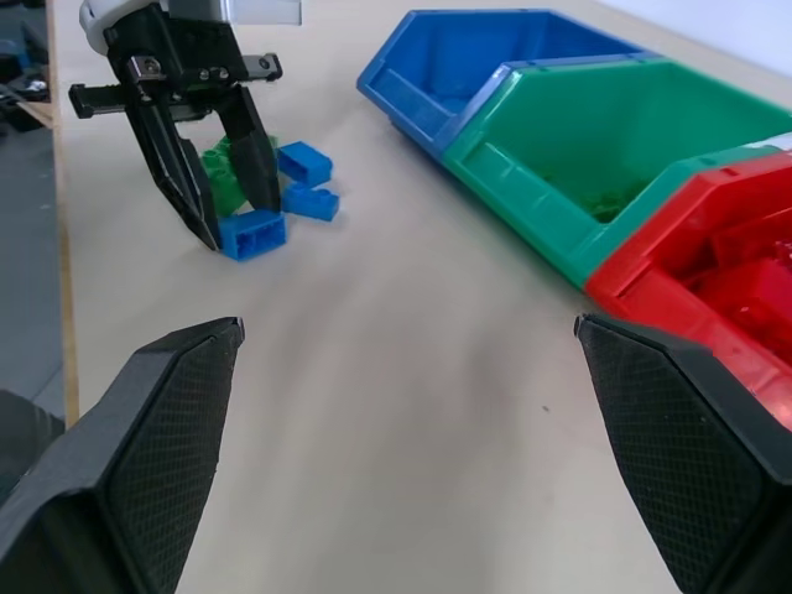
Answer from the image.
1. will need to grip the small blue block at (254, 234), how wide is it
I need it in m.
That'd be about 0.021 meters.
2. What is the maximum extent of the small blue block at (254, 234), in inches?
Around 1.3 inches long.
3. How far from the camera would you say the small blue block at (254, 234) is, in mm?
That's 241 millimeters.
